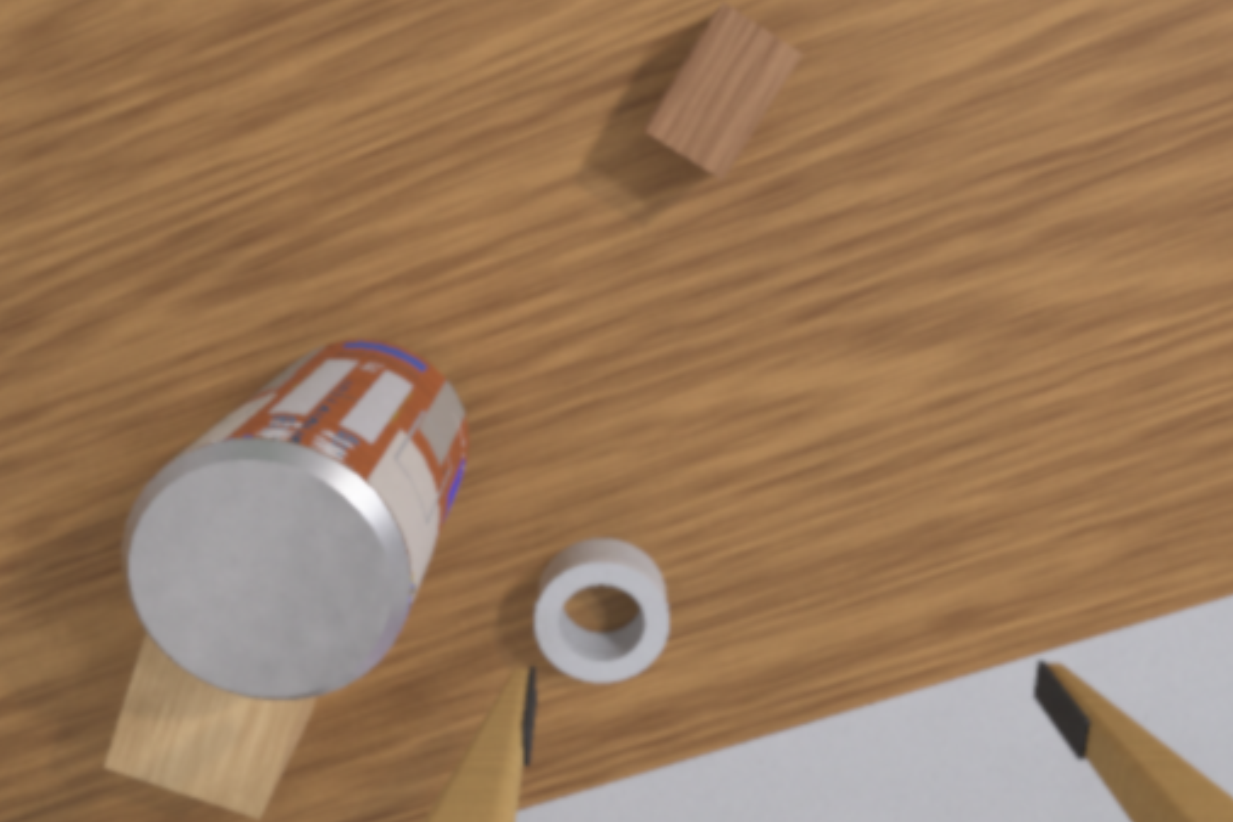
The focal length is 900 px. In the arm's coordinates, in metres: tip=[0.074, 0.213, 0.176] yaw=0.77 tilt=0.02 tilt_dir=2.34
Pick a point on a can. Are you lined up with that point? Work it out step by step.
Can: pixel (300, 524)
Going straight down, the gripper lands at: (702, 424)
Error right in the picture ≈ -0.111 m
Error up in the picture ≈ 0.015 m (measured parallel to the ground, though from here the point appears below the landing spot)
Picture right, in the arm's axes = (cos(yaw), sin(yaw)) = (cos(0.77), sin(0.77)) = (0.718, 0.696)
Picture up, in the arm's axes = (-sin(yaw), cos(yaw)) = (-0.696, 0.718)
Move = error right · picture right + error up · picture up = -0.111 · (0.718, 0.696) + 0.015 · (-0.696, 0.718) = (-0.090, -0.066) m
Goal = tip + move = (0.074, 0.213) + (-0.090, -0.066) = (-0.016, 0.147) m
Distance to move = √((-0.090)² + (-0.066)²) = 0.112 m
Lined up (within 0.02 m)? 0.112 ≥ 0.02, so no
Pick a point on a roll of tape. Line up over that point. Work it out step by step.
Roll of tape: pixel (601, 648)
Going straight down, the gripper lands at: (702, 424)
Error right in the picture ≈ -0.039 m
Error up in the picture ≈ -0.085 m
Picture right, in the arm's axes = (cos(yaw), sin(yaw)) = (cos(0.77), sin(0.77)) = (0.718, 0.696)
Picture up, in the arm's axes = (-sin(yaw), cos(yaw)) = (-0.696, 0.718)
Move = error right · picture right + error up · picture up = -0.039 · (0.718, 0.696) + (-0.085) · (-0.696, 0.718) = (0.031, -0.088) m
Goal = tip + move = (0.074, 0.213) + (0.031, -0.088) = (0.105, 0.125) m
Distance to move = √(0.031² + (-0.088)²) = 0.093 m
Lined up to begin with (within 0.02 m)? 0.093 ≥ 0.02, so no
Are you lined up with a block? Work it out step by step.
Block: pixel (723, 91)
Going straight down, the gripper lands at: (702, 424)
Error right in the picture ≈ 0.002 m
Error up in the picture ≈ 0.117 m
Picture right, in the arm's axes = (cos(yaw), sin(yaw)) = (cos(0.77), sin(0.77)) = (0.718, 0.696)
Picture up, in the arm's axes = (-sin(yaw), cos(yaw)) = (-0.696, 0.718)
Move = error right · picture right + error up · picture up = 0.002 · (0.718, 0.696) + 0.117 · (-0.696, 0.718) = (-0.080, 0.085) m
Goal = tip + move = (0.074, 0.213) + (-0.080, 0.085) = (-0.006, 0.298) m
Distance to move = √((-0.080)² + 0.085²) = 0.117 m
Lined up (within 0.02 m)? 0.117 ≥ 0.02, so no
